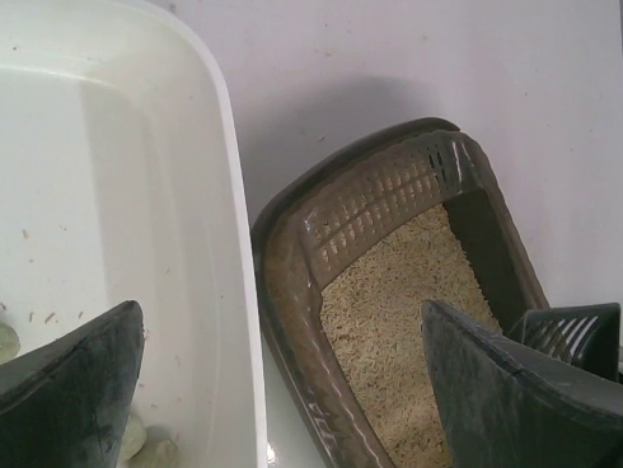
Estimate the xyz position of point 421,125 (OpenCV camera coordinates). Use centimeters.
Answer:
(9.1, -9.0, 41.7)

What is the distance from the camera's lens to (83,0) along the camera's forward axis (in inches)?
10.79

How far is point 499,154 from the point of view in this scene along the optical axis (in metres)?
0.577

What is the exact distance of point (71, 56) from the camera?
12.62 inches

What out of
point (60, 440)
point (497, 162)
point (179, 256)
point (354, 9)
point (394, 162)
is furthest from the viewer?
point (497, 162)

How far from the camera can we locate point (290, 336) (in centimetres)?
33.2

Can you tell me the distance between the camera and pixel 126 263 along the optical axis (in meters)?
0.344

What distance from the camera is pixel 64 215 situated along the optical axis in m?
0.323

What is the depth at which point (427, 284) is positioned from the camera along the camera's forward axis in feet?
1.597

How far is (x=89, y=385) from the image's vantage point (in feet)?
0.349

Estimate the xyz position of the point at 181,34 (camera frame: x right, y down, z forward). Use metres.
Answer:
(-0.078, -0.119, 0.295)

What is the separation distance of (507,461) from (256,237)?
0.261 metres

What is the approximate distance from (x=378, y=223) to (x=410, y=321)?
0.132m

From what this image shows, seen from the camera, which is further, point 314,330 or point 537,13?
point 537,13

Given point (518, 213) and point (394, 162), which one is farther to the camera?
point (518, 213)

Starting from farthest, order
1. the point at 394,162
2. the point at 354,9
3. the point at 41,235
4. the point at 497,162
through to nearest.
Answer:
1. the point at 497,162
2. the point at 354,9
3. the point at 394,162
4. the point at 41,235

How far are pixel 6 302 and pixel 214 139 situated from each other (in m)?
0.168

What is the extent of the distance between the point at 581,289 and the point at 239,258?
0.536 m

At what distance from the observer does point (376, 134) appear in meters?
0.402

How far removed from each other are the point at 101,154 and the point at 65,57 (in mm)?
65

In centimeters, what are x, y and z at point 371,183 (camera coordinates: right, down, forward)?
(4.5, -3.8, 37.9)

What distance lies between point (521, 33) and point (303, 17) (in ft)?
1.033

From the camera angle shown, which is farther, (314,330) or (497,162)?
(497,162)
